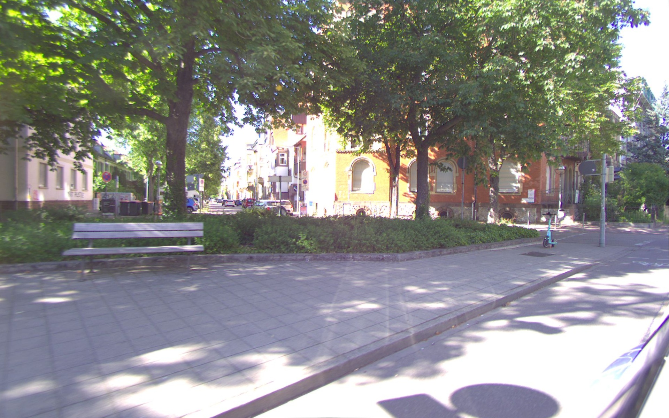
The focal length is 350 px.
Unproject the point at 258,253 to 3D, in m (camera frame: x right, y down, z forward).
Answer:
(-1.51, 0.98, 7.33)

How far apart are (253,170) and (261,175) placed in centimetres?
1416

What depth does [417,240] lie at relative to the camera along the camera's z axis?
350 inches

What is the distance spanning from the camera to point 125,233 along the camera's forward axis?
5.96 metres

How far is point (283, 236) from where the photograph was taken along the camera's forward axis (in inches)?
310

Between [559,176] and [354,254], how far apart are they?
26.4 m

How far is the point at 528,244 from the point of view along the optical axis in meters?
12.3

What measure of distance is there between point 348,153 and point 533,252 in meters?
18.1

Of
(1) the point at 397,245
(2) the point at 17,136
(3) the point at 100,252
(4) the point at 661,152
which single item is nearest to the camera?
(3) the point at 100,252

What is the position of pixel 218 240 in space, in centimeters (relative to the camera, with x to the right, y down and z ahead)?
(-234, 72, 727)

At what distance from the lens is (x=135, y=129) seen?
125 ft

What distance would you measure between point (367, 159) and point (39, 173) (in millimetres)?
22476

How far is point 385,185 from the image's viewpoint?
2734 cm

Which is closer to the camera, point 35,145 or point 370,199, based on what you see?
point 35,145

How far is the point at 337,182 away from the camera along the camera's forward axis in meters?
27.4

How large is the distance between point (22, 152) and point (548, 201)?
3472cm

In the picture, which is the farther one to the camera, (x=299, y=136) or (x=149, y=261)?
(x=299, y=136)

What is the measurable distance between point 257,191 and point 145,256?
71186 mm

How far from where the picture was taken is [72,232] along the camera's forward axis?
638 centimetres

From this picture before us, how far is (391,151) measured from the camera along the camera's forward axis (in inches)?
953

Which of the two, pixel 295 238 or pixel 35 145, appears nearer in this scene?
pixel 295 238

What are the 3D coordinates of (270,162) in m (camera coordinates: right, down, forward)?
(-9.14, -6.33, 53.45)

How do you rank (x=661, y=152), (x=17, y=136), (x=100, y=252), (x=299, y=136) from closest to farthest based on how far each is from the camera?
(x=100, y=252) < (x=17, y=136) < (x=661, y=152) < (x=299, y=136)
